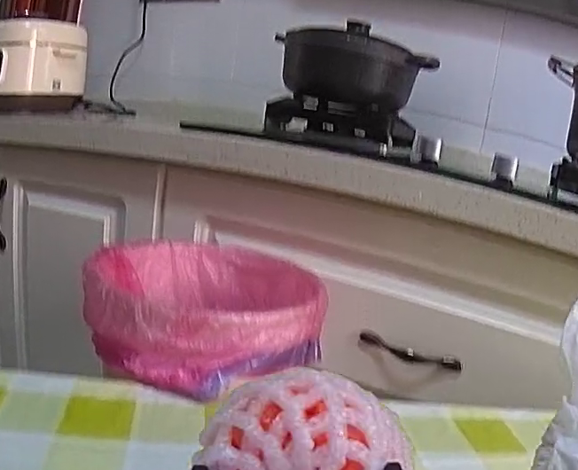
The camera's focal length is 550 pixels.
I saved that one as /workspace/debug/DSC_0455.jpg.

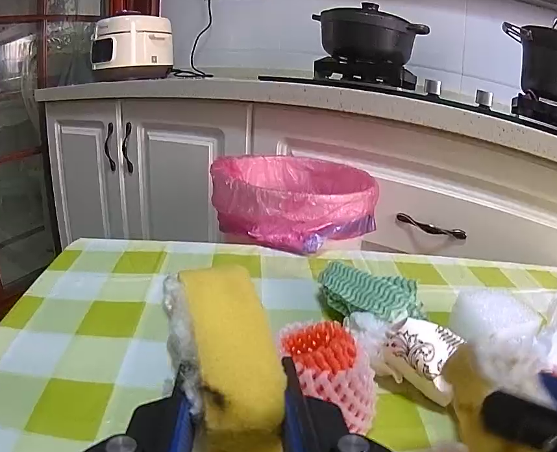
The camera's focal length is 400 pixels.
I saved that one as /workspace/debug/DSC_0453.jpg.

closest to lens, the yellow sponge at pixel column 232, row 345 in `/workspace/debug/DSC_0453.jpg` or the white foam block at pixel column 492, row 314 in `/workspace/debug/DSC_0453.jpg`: the yellow sponge
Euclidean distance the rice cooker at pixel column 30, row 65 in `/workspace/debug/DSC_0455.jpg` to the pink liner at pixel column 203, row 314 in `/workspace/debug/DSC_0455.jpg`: 38.3 inches
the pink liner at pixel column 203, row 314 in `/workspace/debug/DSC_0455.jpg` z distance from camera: 17.6 inches
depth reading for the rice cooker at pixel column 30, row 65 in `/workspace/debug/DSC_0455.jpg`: 44.3 inches
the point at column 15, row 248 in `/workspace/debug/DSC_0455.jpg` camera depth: 35.1 inches
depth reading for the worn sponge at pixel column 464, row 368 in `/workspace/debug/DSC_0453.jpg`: 6.5 inches
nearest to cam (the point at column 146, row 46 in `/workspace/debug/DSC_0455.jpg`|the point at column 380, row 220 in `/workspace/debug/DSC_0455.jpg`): the point at column 380, row 220 in `/workspace/debug/DSC_0455.jpg`
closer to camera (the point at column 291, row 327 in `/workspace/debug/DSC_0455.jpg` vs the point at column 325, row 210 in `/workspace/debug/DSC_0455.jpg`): the point at column 291, row 327 in `/workspace/debug/DSC_0455.jpg`
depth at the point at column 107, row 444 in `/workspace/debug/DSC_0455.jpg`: 14.1 inches
